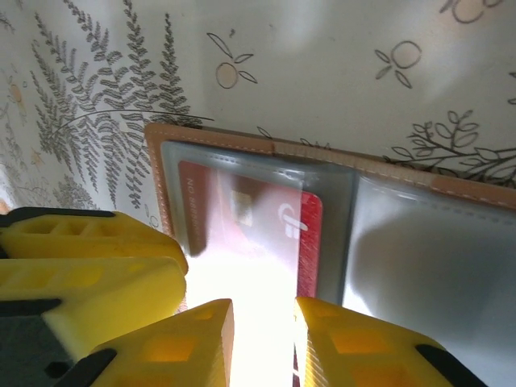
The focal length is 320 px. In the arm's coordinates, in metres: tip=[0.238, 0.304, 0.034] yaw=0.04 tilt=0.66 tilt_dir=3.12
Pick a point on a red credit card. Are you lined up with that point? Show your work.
Red credit card: pixel (237, 213)
Spot straight below the gripper: (288, 289)
Offset right in the picture ≈ -0.019 m
Offset up in the picture ≈ 0.022 m
Picture right, in the arm's axes = (cos(yaw), sin(yaw)) = (cos(0.04), sin(0.04)) = (0.999, 0.040)
Picture up, in the arm's axes = (-sin(yaw), cos(yaw)) = (-0.040, 0.999)
Move = offset right × picture right + offset up × picture up = -0.019 × (0.999, 0.040) + 0.022 × (-0.040, 0.999) = (-0.020, 0.021) m
New position = tip + move = (0.238, 0.304) + (-0.020, 0.021) = (0.218, 0.325) m
Distance to move = √((-0.020)² + 0.021²) = 0.029 m
Lined up (within 0.02 m)? 0.029 ≥ 0.02, so no
